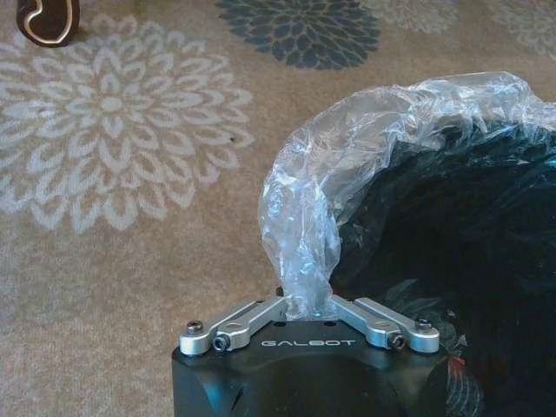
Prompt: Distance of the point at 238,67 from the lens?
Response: 64.3 cm

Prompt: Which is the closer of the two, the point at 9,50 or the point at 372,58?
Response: the point at 9,50

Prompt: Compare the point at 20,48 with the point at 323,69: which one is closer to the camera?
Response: the point at 20,48

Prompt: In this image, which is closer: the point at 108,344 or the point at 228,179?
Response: the point at 108,344

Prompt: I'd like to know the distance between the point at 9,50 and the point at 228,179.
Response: 41.9 cm

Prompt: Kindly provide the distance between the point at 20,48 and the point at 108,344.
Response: 51.0 cm

